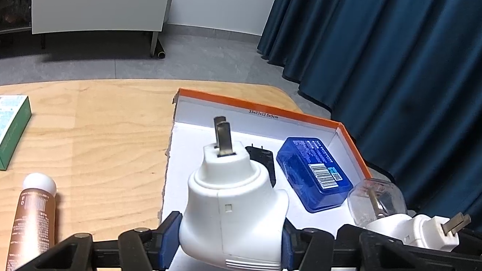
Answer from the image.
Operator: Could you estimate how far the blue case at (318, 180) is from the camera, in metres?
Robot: 0.279 metres.
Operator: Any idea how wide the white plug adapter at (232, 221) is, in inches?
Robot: 1.9 inches.
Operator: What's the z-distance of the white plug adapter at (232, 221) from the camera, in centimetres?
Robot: 12.0 centimetres.
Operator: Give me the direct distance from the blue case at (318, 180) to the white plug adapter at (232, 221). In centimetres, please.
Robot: 18.5 centimetres.
